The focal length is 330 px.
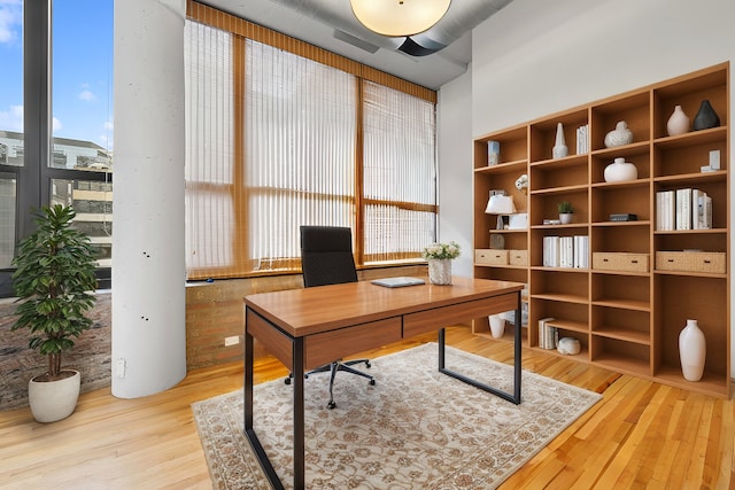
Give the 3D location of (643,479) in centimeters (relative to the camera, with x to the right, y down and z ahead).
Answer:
(128, 108, 152)

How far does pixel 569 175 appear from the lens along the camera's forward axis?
3.32m

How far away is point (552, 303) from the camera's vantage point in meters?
3.46

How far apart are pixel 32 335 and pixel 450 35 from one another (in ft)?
13.2

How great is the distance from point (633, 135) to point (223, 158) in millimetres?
3743

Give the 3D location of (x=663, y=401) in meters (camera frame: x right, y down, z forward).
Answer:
(2.01, 1.06, 2.24)

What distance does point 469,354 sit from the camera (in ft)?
10.5

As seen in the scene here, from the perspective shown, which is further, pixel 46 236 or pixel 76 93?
pixel 76 93

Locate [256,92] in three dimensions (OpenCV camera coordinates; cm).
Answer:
(-113, -156, 336)

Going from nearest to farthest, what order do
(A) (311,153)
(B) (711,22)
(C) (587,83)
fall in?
(B) (711,22), (C) (587,83), (A) (311,153)

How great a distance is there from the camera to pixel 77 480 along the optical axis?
5.06 feet

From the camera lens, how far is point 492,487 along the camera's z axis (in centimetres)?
149

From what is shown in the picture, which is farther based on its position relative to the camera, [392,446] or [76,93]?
[76,93]

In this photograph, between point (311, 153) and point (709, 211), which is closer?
point (709, 211)

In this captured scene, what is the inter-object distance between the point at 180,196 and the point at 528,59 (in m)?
3.60

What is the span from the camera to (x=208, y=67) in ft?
10.2

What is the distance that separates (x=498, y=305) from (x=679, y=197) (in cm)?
163

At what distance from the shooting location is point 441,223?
496cm

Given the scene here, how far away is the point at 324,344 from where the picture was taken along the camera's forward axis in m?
1.37

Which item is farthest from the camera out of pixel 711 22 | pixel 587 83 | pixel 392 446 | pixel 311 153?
pixel 311 153

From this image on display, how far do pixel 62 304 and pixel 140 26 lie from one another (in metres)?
1.99

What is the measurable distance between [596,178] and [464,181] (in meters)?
1.81

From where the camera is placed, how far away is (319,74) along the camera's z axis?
3818 mm
